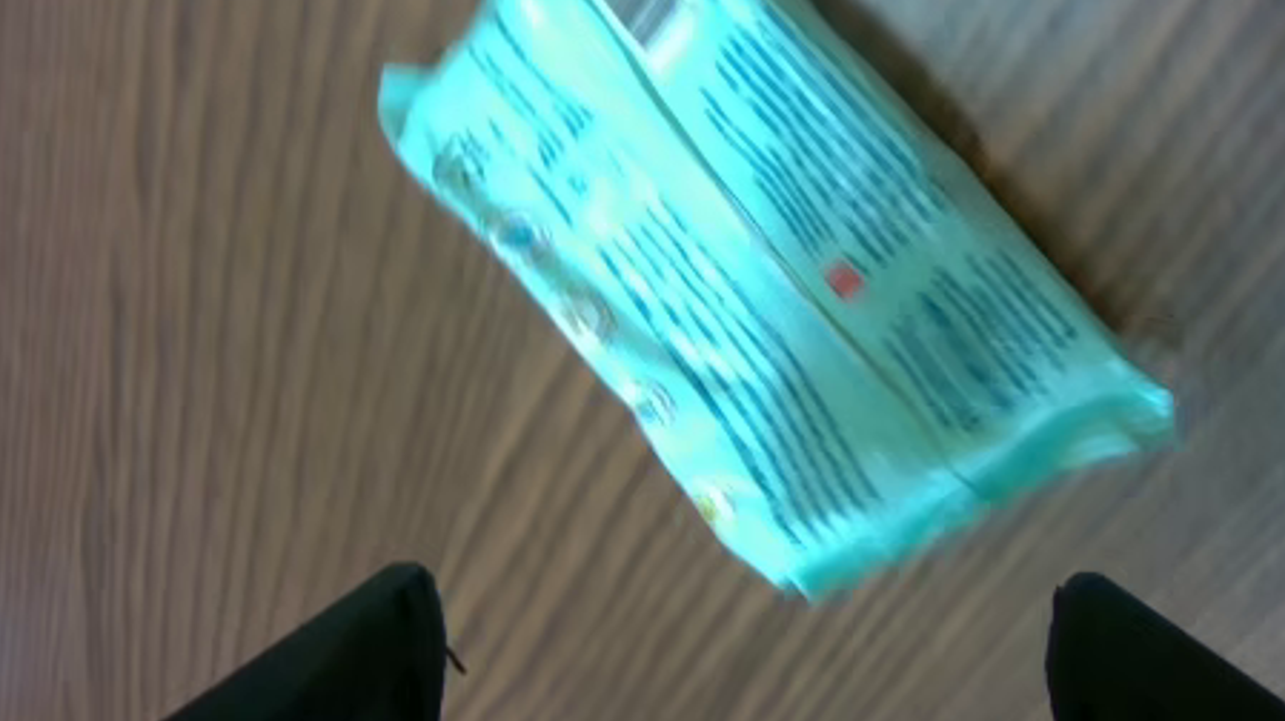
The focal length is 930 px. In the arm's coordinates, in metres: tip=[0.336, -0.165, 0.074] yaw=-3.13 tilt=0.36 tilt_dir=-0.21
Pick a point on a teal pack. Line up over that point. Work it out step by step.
Teal pack: at (865, 370)
Where the gripper would land: (871, 398)
Gap right in the image ≈ -0.001 m
Gap up in the image ≈ 0.004 m
Image right, in the arm's axes = (cos(yaw), sin(yaw)) = (cos(-3.13), sin(-3.13)) = (-1.000, -0.012)
Image up, in the arm's axes = (-sin(yaw), cos(yaw)) = (0.012, -1.000)
Move = gap right * image right + gap up * image up = -0.001 * (-1.000, -0.012) + 0.004 * (0.012, -1.000) = (0.001, -0.004) m
New position = tip + move = (0.336, -0.165) + (0.001, -0.004) = (0.337, -0.169) m
Length of the move = sqrt(0.001^2 + (-0.004)^2) = 0.004 m
Already lined up (within 0.02 m)? 0.004 < 0.02, so yes
